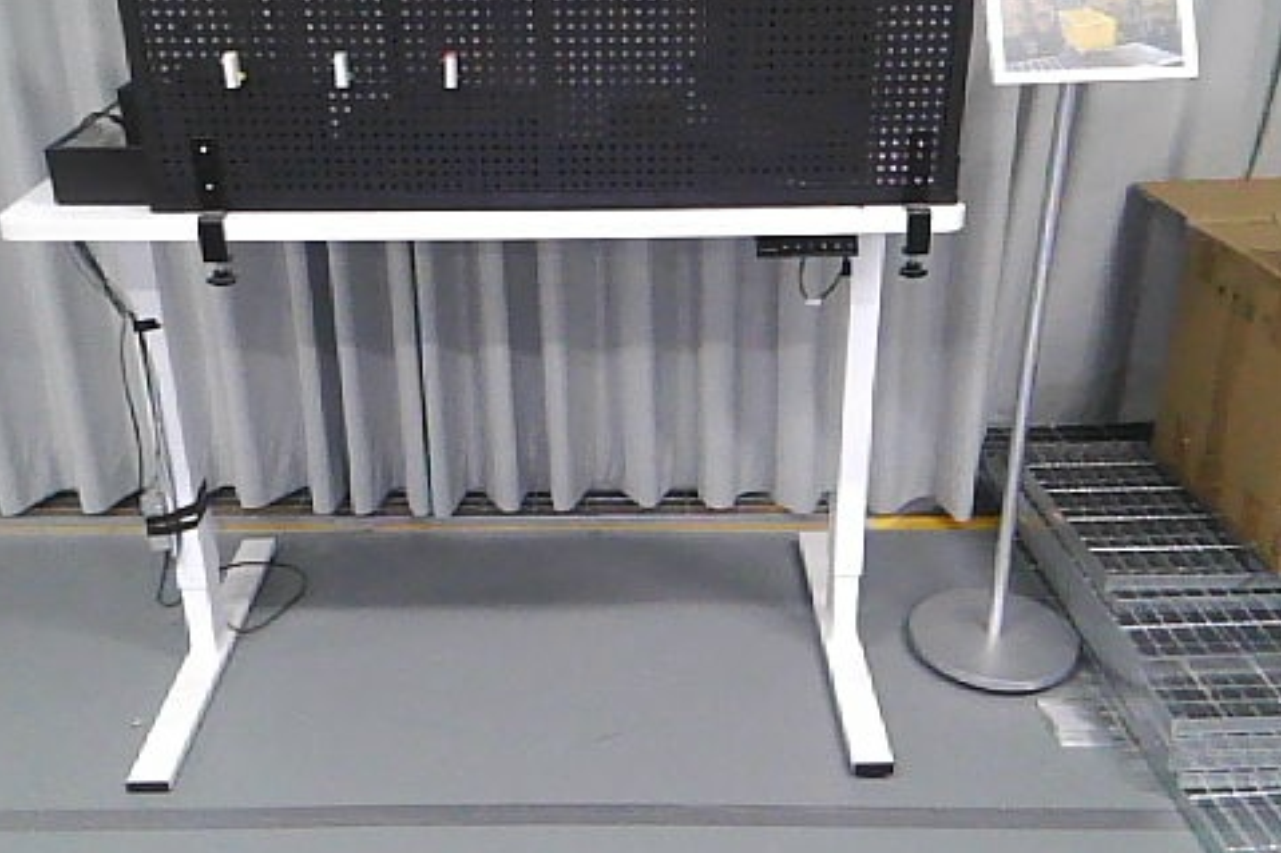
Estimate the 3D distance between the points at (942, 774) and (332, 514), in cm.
128.3
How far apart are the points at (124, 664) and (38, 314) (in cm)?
75.7
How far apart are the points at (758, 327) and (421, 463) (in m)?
0.697
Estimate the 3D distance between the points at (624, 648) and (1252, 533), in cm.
101.9
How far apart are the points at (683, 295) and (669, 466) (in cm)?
34.4
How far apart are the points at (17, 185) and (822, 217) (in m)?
1.612
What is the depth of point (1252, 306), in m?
2.025
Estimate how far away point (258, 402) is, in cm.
252.3
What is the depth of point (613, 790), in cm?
194.3
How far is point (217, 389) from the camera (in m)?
2.570
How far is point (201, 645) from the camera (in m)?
2.199
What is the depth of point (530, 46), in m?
1.524
